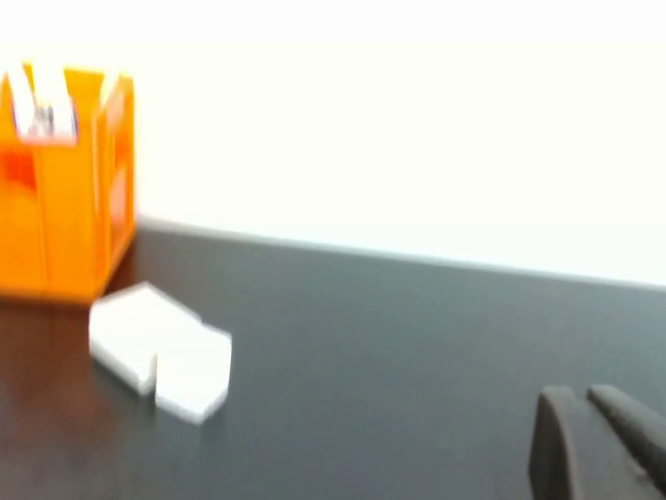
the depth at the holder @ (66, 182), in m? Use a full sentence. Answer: The distance between the lens and the holder @ (66, 182) is 0.415 m.
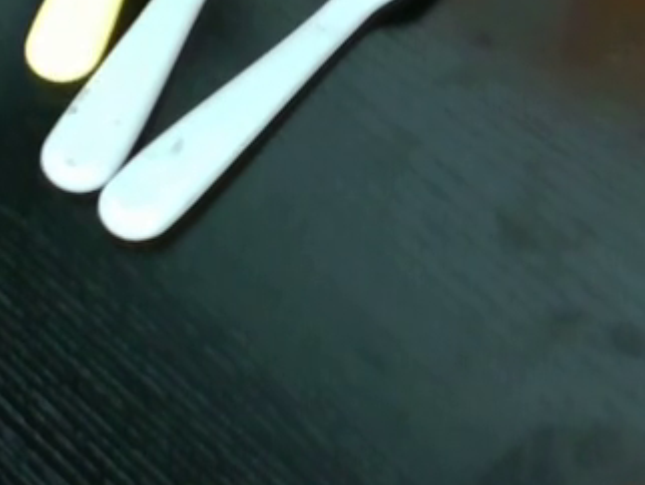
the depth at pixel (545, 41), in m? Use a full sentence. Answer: The distance between the lens and pixel (545, 41) is 0.366 m.
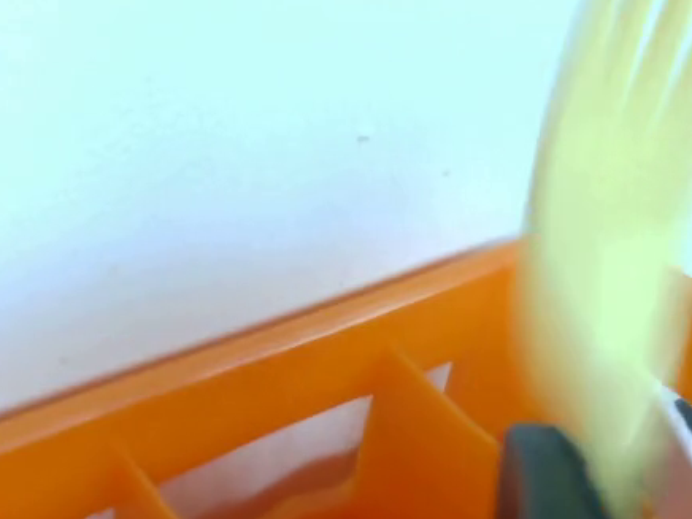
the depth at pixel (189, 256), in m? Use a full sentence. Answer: The distance between the lens and pixel (189, 256) is 0.239 m.
